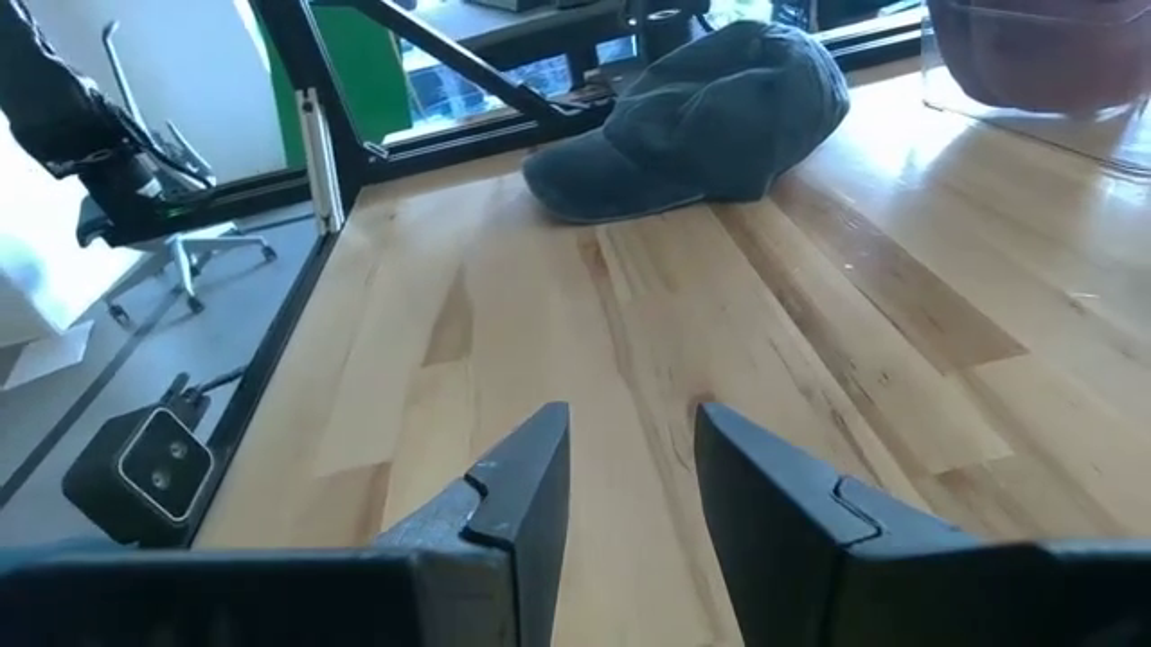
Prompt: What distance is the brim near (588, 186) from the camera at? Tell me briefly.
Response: Approximately 18 inches.

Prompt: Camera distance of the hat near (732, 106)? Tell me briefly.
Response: About 16 inches from the camera.

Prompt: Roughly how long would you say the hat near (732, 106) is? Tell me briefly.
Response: 8 inches end to end.

